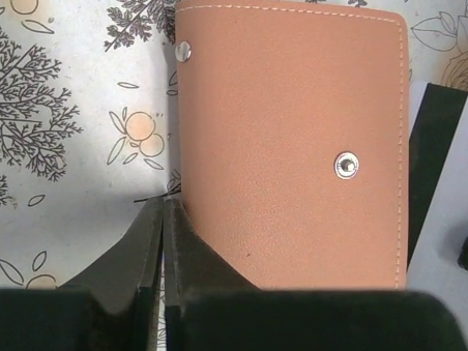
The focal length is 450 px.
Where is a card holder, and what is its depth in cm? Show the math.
Position in the image: (295, 68)
Edges: (180, 143), (407, 143)
Span in the image = 407 - 180 = 227 px
Real span ≈ 7.5 cm
Depth = focal length · real span / span in the image = 450 · 7.5 / 227 = 14.9 cm
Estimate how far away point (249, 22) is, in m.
0.136
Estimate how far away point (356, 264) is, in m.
0.146
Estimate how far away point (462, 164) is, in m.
0.147
